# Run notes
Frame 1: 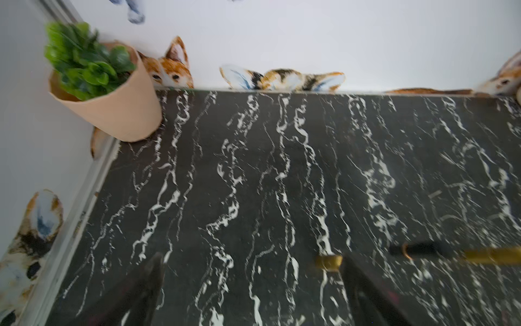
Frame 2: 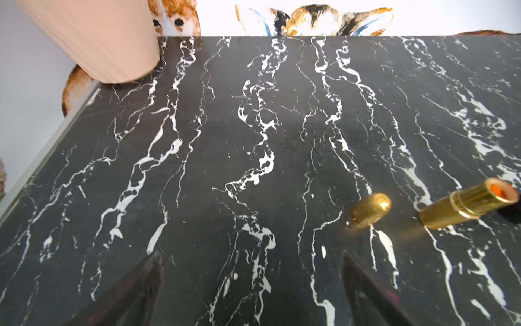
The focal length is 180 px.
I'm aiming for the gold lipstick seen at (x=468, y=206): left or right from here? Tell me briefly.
Right, no doubt.

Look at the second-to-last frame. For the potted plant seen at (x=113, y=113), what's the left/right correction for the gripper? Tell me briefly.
I'd say 22.5 cm to the left.

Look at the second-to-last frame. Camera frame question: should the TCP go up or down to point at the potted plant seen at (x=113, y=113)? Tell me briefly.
Looks like up.

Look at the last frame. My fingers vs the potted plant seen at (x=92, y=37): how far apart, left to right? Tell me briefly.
I'd say 18.5 cm to the left.

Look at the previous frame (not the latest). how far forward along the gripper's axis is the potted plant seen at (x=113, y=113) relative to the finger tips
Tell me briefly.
Estimated 22.6 cm.

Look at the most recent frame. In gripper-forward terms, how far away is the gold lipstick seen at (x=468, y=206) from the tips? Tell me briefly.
3.9 cm along the approach axis.

